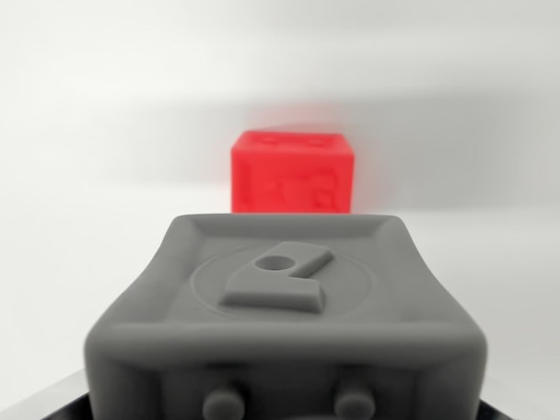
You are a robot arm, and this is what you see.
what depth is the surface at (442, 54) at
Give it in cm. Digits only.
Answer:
23.5
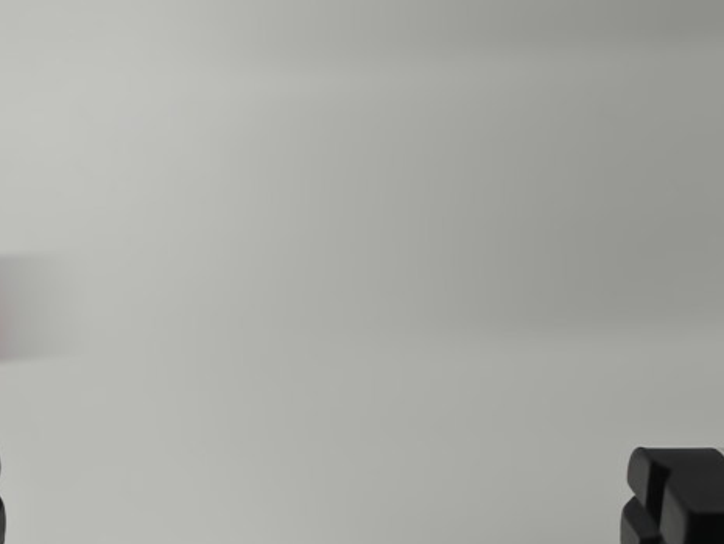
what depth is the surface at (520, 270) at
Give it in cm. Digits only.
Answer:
41.4
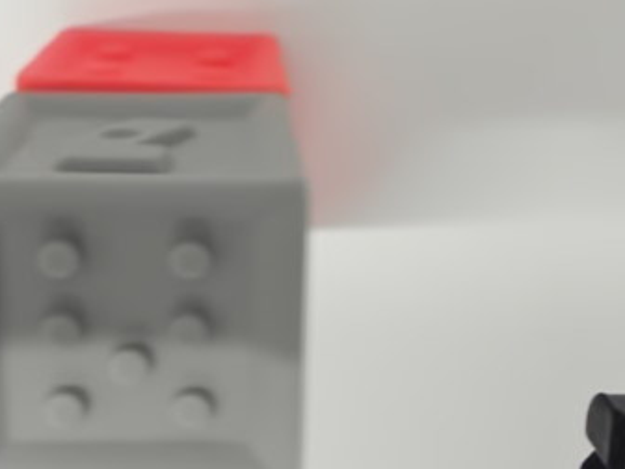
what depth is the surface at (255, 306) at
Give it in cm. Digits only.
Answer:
14.3
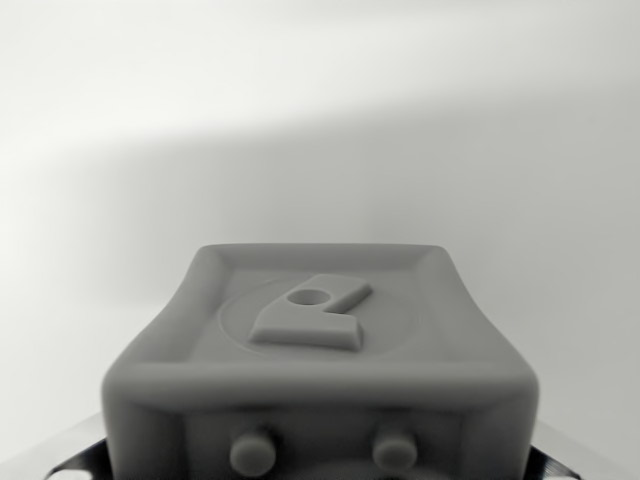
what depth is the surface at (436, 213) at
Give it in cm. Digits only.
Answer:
13.1
